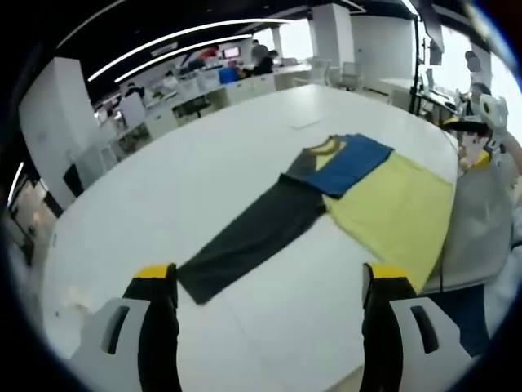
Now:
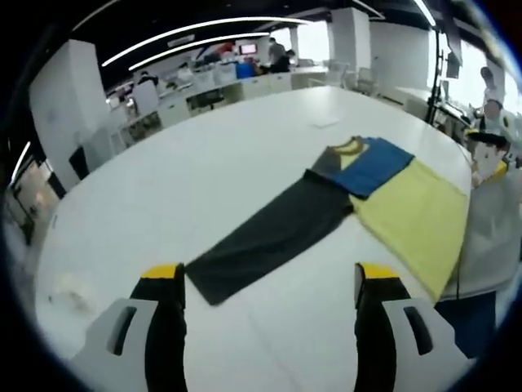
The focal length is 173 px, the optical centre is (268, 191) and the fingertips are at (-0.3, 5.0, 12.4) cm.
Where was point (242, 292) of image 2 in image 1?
[224, 292]
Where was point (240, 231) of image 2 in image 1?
[221, 236]
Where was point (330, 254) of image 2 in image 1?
[303, 254]
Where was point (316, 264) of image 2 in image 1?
[290, 264]
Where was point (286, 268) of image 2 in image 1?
[261, 269]
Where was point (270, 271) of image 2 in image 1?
[246, 273]
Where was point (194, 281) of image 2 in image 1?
[183, 283]
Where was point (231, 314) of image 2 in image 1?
[216, 312]
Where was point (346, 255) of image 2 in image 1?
[320, 254]
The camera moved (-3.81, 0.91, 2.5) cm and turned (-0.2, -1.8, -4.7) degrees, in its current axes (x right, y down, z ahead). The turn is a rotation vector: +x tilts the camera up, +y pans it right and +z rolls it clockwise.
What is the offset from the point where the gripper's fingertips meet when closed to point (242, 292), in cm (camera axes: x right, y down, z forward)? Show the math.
Match in image 1: (224, 292)
Lens distortion: too large to triangulate
Estimated depth ≈ 21.5 cm
Right of the camera ≈ -3.6 cm
Down from the camera ≈ 14.4 cm
From the fingertips = (right, down, depth) − fingertips = (-3.6, 14.4, 21.5) − (-0.3, 5.0, 12.4) = (-3.3, 9.4, 9.1) cm
Between the fingers? no
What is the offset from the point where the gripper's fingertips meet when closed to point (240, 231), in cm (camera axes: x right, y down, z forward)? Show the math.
Match in image 1: (221, 236)
Lens distortion: too large to triangulate
Estimated depth ≈ 29.4 cm
Right of the camera ≈ -4.9 cm
Down from the camera ≈ 6.9 cm
From the fingertips = (right, down, depth) − fingertips = (-4.9, 6.9, 29.4) − (-0.3, 5.0, 12.4) = (-4.6, 1.9, 17.0) cm
Between the fingers? no
